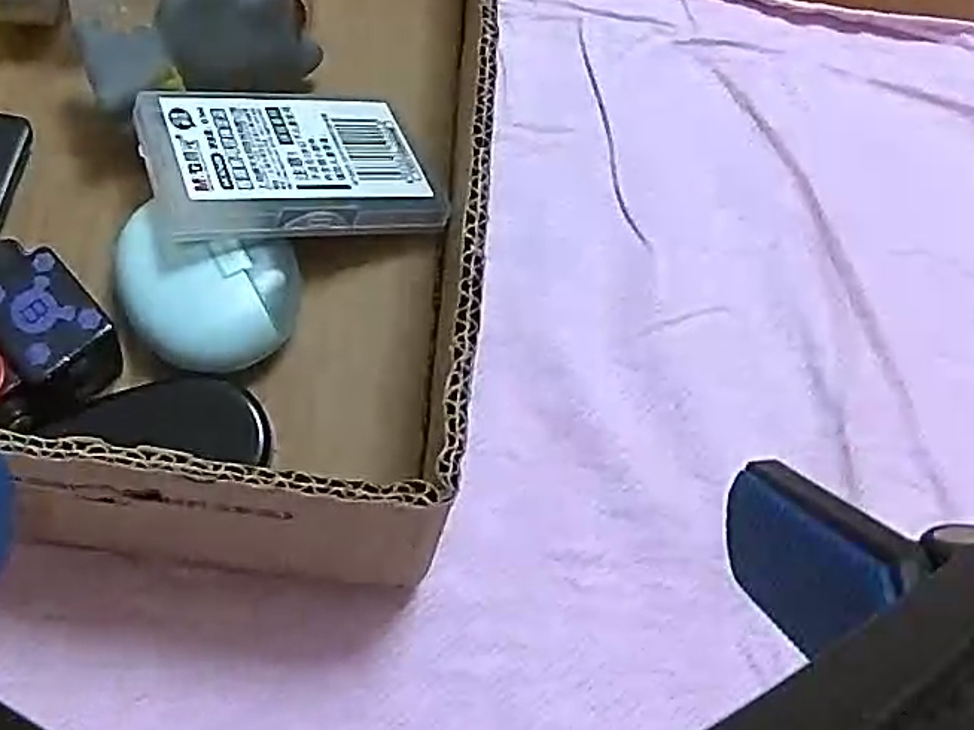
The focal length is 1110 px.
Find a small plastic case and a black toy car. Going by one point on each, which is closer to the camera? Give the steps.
Small plastic case: pixel (300, 161), depth ≈ 32.8 cm
Black toy car: pixel (17, 324), depth ≈ 29.2 cm
Comparison: 29.2 < 32.8
Answer: black toy car
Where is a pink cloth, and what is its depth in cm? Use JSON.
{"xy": [787, 258], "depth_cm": 37.1}
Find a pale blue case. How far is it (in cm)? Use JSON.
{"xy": [203, 295], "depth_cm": 30.7}
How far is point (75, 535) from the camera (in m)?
0.287
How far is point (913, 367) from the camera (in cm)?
34.7
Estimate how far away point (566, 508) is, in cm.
31.8
